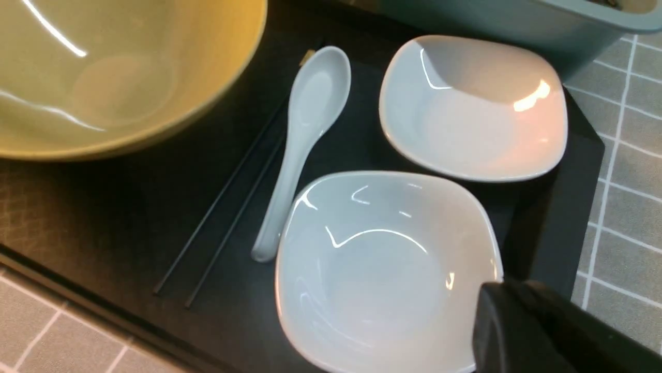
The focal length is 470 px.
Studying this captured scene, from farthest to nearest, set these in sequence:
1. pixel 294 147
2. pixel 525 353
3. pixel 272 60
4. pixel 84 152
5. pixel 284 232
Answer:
pixel 272 60 → pixel 294 147 → pixel 284 232 → pixel 84 152 → pixel 525 353

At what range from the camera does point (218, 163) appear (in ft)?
1.101

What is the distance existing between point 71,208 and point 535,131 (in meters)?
0.318

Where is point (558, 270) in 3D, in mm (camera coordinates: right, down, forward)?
(127, 43, 273)

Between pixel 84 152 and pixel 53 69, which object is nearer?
pixel 84 152

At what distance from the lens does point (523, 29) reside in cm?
34.1

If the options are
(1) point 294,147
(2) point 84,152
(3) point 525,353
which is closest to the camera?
(3) point 525,353

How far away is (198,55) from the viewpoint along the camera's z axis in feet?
1.148

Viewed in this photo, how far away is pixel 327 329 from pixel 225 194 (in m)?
0.120

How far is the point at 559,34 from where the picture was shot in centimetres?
33.2

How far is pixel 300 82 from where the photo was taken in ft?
1.081

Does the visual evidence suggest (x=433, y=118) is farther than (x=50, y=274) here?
Yes

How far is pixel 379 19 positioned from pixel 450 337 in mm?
265

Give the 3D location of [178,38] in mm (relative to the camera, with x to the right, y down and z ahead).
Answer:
(-125, -122, 366)

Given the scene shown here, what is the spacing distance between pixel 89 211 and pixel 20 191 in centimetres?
5.2

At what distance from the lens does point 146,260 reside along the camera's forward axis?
0.300m

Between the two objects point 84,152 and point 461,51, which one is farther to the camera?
point 461,51

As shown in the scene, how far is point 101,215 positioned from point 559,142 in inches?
11.97

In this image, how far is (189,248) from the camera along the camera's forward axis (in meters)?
0.305

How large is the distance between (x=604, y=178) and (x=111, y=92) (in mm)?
369

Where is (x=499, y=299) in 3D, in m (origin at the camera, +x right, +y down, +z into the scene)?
(0.034, 0.022, 0.100)

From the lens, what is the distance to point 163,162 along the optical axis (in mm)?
335

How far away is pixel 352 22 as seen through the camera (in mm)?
401
